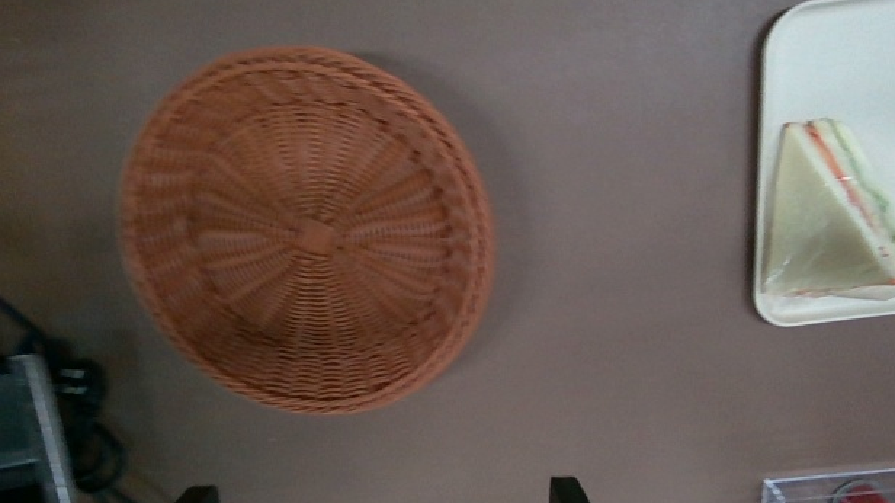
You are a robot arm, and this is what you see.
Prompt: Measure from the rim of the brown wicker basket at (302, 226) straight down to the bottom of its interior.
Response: Around 50 millimetres

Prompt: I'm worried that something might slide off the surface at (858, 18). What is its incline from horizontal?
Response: Around 1°

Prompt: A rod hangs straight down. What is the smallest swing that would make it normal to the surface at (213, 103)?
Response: Around 58°

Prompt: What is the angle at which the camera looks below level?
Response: Around 75°

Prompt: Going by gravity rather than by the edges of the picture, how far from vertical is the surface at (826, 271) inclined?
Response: Around 62°

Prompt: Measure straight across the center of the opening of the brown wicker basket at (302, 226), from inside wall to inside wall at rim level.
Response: Around 274 millimetres

